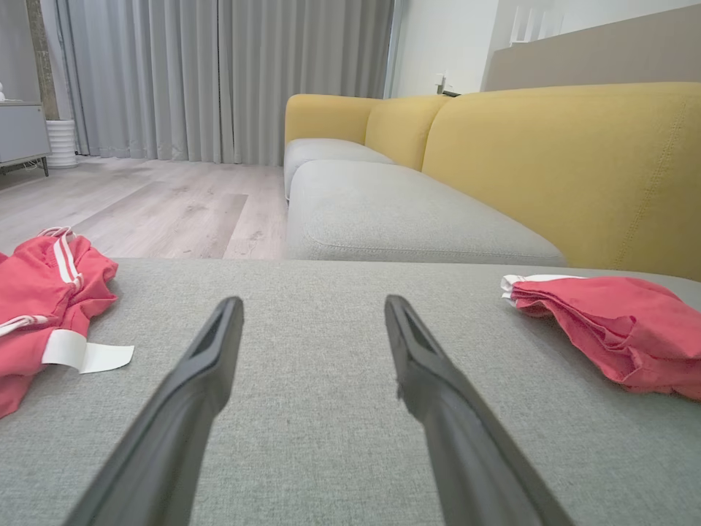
Estimate how far from the lens the spot at pixel 147,199 is. In centimetres, please.

Approximately 205 centimetres.

Length of the straight line joining the spot at pixel 341,74 and the spot at pixel 263,206 (centimetres)?

Approximately 202 centimetres.

I'm wondering how far the spot at pixel 235,128 is from the spot at pixel 377,191. In centimetres, please.

Approximately 300 centimetres.

